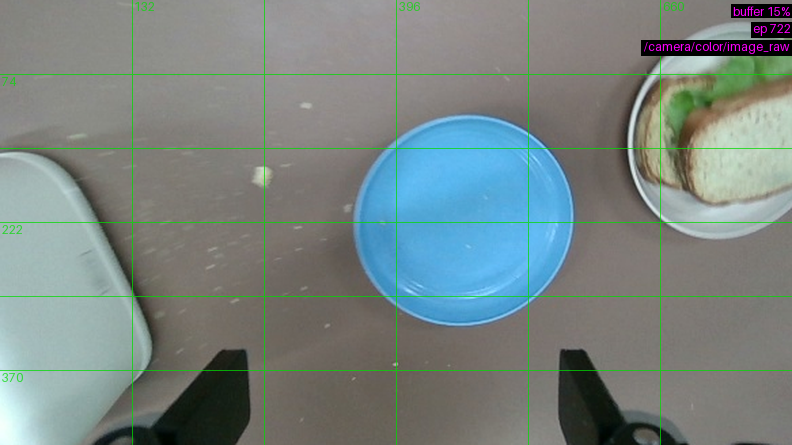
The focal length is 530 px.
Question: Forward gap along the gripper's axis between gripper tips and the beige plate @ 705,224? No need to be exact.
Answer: Close to 345 mm.

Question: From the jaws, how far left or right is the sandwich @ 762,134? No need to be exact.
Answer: About 282 mm right, I think.

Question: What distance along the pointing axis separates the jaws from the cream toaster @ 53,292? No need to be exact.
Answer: Close to 211 mm.

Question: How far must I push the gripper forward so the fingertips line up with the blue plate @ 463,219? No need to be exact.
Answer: Around 327 mm to go.

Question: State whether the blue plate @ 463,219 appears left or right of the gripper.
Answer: Confirmed: right.

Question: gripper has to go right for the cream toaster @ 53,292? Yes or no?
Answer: No

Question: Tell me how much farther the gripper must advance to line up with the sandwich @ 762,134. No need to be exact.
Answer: Around 281 mm forward.

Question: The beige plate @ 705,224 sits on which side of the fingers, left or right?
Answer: Right.

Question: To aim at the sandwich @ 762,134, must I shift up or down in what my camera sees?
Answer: Looks like up.

